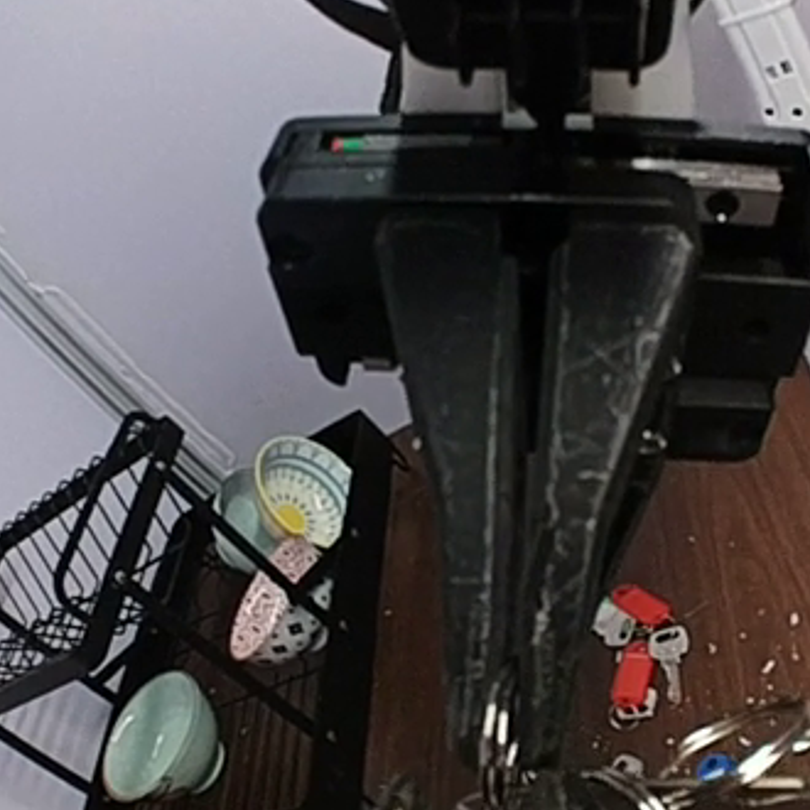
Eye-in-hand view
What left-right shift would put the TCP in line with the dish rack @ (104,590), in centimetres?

left 21.5

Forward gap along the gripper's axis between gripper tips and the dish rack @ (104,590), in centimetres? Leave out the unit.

26.4

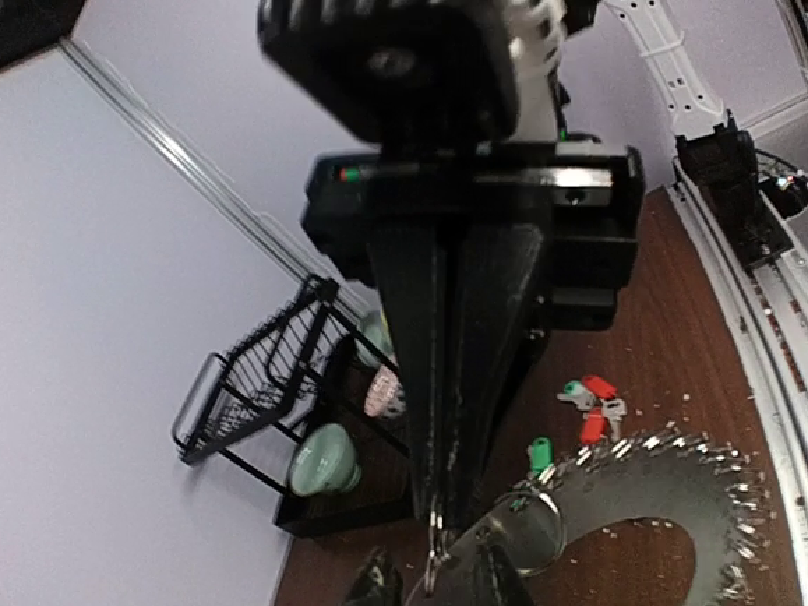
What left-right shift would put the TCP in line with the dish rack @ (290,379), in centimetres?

left 14.7

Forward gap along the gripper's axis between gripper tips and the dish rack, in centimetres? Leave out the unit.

31.7

